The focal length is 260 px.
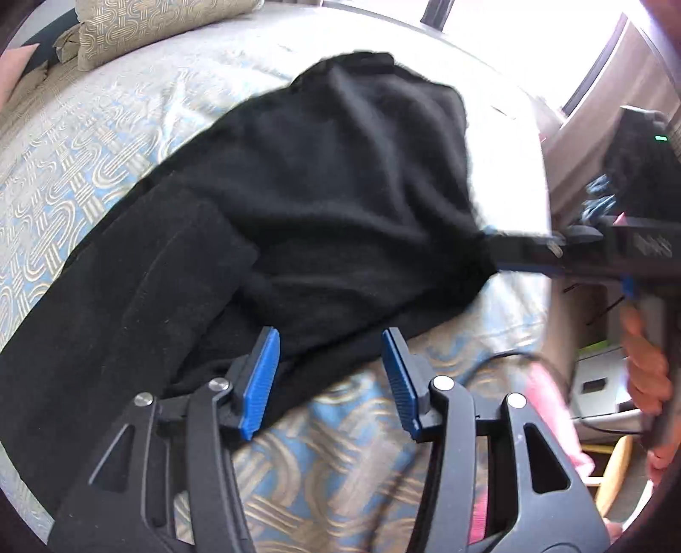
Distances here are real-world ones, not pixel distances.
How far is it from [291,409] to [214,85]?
14.68 inches

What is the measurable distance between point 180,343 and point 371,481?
132 mm

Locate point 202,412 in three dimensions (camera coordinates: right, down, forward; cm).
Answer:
(-3.8, 3.9, 5.9)

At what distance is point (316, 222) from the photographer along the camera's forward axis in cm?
15.6

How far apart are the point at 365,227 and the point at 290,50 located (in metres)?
0.425

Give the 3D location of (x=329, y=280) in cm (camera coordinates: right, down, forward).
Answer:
(-0.6, 0.2, 15.1)

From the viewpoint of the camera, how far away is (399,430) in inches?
5.20

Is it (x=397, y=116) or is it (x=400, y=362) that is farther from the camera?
(x=397, y=116)

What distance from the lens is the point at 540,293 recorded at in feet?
0.684

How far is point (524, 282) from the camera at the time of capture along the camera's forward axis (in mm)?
207

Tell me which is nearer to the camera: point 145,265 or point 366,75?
point 145,265

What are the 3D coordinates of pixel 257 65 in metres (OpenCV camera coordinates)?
(-0.122, -0.316, 0.283)

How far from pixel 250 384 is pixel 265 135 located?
0.174m

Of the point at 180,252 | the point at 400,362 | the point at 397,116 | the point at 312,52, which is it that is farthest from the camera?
the point at 312,52

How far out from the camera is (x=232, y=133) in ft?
0.564

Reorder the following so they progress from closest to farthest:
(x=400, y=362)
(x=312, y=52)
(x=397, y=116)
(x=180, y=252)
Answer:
(x=400, y=362) → (x=180, y=252) → (x=397, y=116) → (x=312, y=52)

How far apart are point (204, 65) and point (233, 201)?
345 millimetres

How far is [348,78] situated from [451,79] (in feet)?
1.079

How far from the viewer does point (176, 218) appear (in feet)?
0.443

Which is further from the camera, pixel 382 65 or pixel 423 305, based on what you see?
pixel 382 65

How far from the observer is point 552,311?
0.203 m

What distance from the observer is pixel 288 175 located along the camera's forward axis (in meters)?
0.163

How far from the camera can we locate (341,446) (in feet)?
0.403
